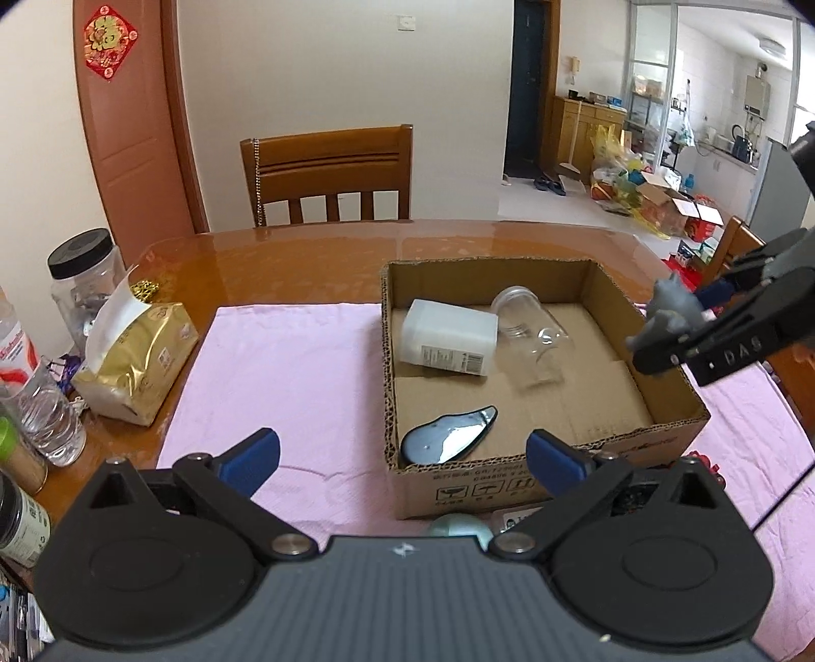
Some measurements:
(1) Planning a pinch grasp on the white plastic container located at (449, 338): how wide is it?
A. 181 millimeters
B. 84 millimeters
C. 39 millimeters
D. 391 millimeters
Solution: B
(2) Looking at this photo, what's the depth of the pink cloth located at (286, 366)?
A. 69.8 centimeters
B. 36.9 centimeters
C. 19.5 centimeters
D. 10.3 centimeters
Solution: B
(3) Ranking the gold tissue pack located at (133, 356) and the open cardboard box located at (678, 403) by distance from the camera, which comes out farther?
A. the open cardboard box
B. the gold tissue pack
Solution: B
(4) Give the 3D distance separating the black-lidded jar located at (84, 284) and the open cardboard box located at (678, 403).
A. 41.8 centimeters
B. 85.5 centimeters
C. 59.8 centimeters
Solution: C
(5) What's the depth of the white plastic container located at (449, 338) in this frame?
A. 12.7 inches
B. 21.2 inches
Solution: A
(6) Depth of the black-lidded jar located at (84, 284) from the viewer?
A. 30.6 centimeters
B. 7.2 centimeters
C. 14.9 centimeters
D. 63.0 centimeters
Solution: A
